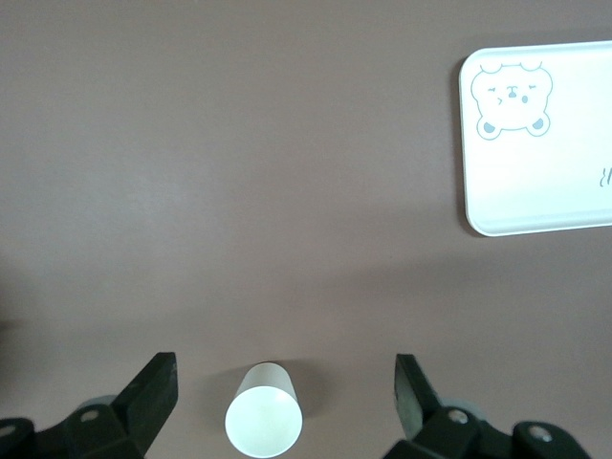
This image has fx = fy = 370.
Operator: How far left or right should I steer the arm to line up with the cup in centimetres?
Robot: Left: 3.4 cm.
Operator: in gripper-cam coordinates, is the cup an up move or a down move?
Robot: Down.
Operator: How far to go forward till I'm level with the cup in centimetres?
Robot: Approx. 19.7 cm.
